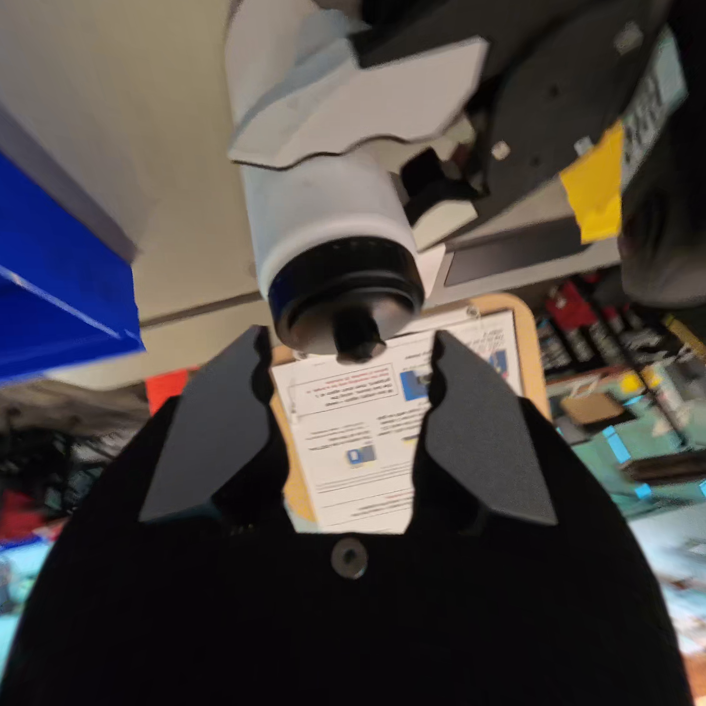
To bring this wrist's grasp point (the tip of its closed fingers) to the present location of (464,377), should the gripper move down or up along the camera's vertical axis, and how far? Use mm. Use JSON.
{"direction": "down", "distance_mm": 18}

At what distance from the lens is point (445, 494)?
2.66 inches

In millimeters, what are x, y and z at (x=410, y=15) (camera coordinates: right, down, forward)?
(16, -95, 83)

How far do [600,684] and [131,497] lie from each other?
0.267 ft

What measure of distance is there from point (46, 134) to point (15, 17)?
65mm

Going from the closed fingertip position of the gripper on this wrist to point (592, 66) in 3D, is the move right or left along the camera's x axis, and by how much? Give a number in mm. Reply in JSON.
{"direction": "right", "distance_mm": 82}

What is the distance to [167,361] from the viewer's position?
544 mm

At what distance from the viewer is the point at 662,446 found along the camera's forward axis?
473.2 centimetres

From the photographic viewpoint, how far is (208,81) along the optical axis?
202 millimetres

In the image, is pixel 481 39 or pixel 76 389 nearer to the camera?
pixel 481 39

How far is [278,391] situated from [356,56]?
1.006 feet

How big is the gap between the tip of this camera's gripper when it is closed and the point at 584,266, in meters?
0.636

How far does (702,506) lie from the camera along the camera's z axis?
401.9 cm

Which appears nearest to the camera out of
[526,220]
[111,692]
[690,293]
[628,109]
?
[111,692]

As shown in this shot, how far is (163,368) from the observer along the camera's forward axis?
0.566m

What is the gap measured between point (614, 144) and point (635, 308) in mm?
1738

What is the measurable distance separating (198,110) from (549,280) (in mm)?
2484

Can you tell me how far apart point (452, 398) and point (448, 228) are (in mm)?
121

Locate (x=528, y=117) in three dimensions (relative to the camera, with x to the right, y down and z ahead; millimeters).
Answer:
(67, -90, 113)

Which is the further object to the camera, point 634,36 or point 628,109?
point 628,109

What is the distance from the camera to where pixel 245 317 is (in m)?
0.471

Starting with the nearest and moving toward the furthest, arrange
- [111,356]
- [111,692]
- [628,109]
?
[111,692]
[628,109]
[111,356]

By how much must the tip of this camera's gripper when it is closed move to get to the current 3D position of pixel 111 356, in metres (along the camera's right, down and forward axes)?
(-0.244, 0.014, 0.157)

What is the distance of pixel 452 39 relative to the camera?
89 mm

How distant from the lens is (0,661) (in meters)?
4.398

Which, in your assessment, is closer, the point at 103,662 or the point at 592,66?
the point at 103,662

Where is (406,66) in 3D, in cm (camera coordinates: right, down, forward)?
(1.7, -9.0, 9.3)
